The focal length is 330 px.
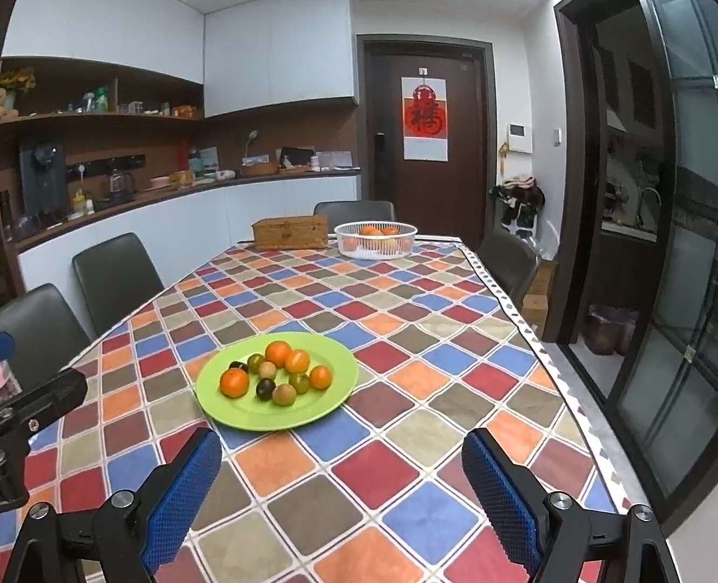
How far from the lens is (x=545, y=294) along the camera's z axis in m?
1.919

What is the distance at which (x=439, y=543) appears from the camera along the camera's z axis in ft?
0.708

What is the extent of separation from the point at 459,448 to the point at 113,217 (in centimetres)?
146.1

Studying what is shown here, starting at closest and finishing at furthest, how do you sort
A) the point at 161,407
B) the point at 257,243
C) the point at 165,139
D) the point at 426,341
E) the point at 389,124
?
the point at 161,407 < the point at 426,341 < the point at 257,243 < the point at 165,139 < the point at 389,124

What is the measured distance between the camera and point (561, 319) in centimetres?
187.5

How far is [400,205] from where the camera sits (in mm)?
2523

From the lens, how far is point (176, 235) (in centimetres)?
155.5

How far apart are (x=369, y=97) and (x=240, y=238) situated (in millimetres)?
1414

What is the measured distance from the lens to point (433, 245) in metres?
1.161

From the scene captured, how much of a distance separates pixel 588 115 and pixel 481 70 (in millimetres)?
959

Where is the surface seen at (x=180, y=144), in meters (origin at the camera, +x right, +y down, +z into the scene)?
(-1.316, -1.167, 2.099)

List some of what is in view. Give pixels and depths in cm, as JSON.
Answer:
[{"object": "white basket", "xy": [376, 240], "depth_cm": 95.1}, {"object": "green plate", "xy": [331, 401], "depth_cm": 37.3}]

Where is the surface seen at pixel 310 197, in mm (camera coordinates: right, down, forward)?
(-304, -618, 2096)

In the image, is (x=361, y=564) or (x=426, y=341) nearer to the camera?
(x=361, y=564)

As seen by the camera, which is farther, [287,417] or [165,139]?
[165,139]

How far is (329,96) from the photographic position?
5.970 ft

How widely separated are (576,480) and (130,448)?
1.696ft

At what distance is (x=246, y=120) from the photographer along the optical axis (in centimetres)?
215.5
